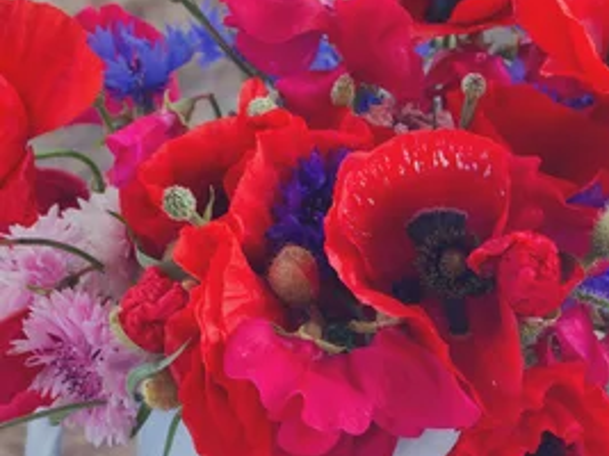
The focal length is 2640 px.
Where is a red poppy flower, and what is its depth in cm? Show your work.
Pixel: (445, 242)
Endpoints: (388, 142), (521, 381)
Span in the image = √((521 − 388)² + (381 − 142)²) = 274 px
Actual span ≈ 5.8 cm
Distance from the camera = focal length × actual span ÷ span in the image = 2640 × 5.8 ÷ 274 = 55.9 cm
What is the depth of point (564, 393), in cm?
56.5
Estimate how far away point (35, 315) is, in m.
0.578
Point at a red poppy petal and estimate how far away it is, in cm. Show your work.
Pixel: (409, 197)
Endpoints: (331, 258), (498, 144)
Span in the image = √((498 − 331)² + (258 − 144)²) = 202 px
Actual span ≈ 4.2 cm
Distance from the camera = focal length × actual span ÷ span in the image = 2640 × 4.2 ÷ 202 = 54.9 cm
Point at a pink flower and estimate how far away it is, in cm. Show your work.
Pixel: (345, 411)
Endpoints: (274, 427), (459, 386)
Span in the image = √((459 − 274)² + (427 − 386)²) = 189 px
Actual span ≈ 3.9 cm
Distance from the camera = focal length × actual span ÷ span in the image = 2640 × 3.9 ÷ 189 = 54.5 cm
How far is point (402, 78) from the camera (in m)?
0.587
